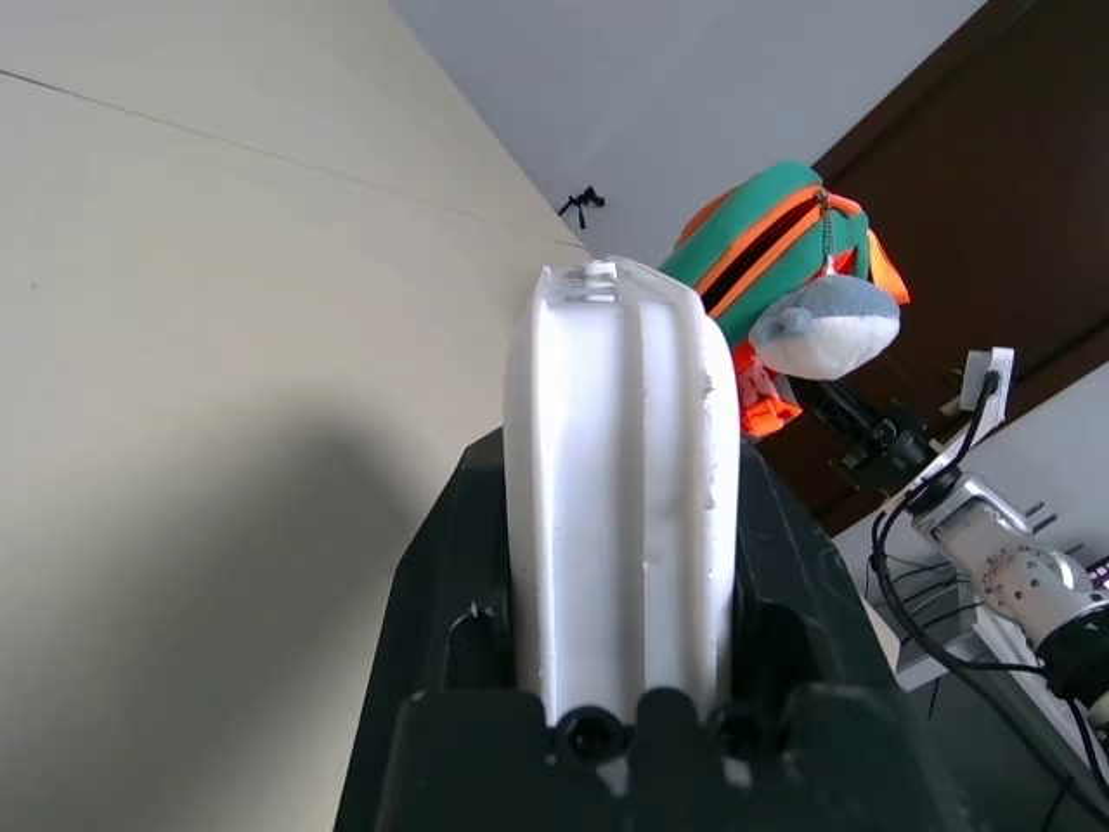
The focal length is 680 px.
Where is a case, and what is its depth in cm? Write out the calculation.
Position in the image: (616, 487)
Opposite edges: (506, 492), (736, 487)
Size in the image = √((736 - 506)² + (492 - 487)²) = 230 px
Real size ≈ 2.8 cm
Depth = focal length × real size / size in the image = 680 × 2.8 / 230 = 8.3 cm
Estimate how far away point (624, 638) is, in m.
0.083
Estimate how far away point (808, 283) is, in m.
0.444
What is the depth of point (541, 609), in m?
0.082
